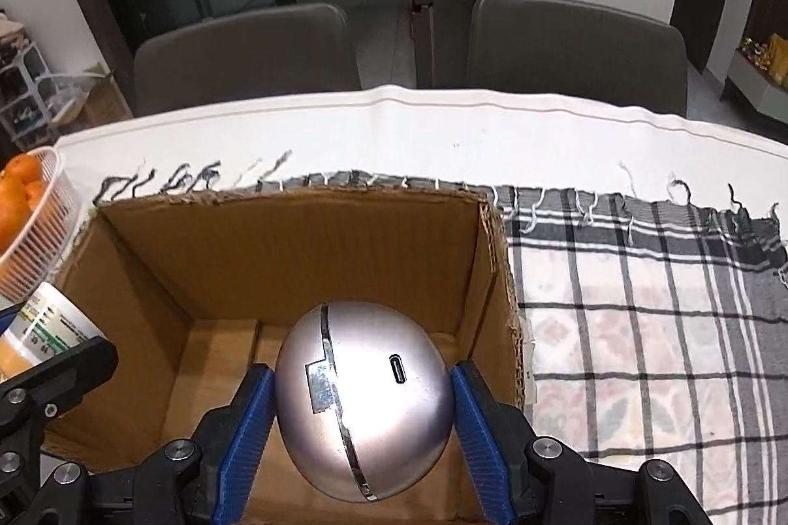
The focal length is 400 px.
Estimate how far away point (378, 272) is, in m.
0.233
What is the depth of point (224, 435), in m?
0.082
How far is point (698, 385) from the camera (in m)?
0.236
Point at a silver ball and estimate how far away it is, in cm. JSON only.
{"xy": [363, 388], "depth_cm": 10.0}
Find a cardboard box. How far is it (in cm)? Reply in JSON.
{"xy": [196, 285], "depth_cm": 27.3}
